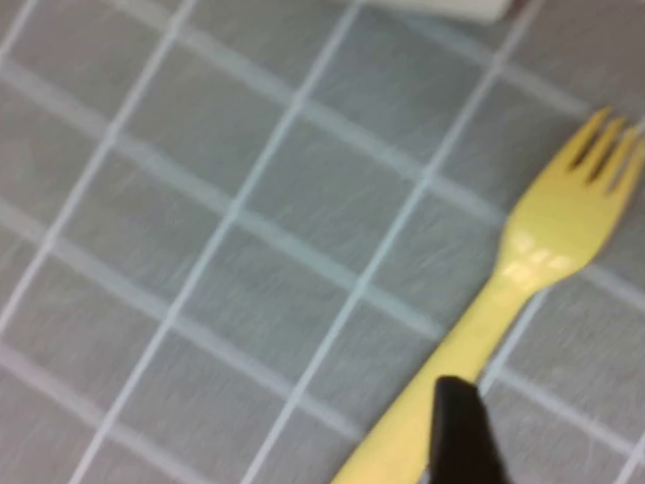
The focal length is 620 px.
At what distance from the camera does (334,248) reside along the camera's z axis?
0.768 feet

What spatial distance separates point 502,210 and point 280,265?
8.5 centimetres

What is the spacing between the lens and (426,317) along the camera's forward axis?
228 mm

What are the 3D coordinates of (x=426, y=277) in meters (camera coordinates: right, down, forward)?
(0.039, 0.013, 0.230)

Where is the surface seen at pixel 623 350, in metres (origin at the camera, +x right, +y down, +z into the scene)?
(0.107, 0.038, 0.221)

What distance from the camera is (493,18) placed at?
23.5cm

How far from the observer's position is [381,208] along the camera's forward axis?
0.767ft

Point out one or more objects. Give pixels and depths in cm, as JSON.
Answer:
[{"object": "pale yellow fork", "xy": [505, 305], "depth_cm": 21.9}]

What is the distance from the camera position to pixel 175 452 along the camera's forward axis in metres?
0.233

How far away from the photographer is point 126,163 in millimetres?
244

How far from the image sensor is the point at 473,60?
0.234 meters

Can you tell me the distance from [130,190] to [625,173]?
0.594ft

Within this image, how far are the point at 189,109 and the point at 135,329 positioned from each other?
0.088 m

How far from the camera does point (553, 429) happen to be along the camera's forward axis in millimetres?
221

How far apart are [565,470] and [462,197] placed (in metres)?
0.104
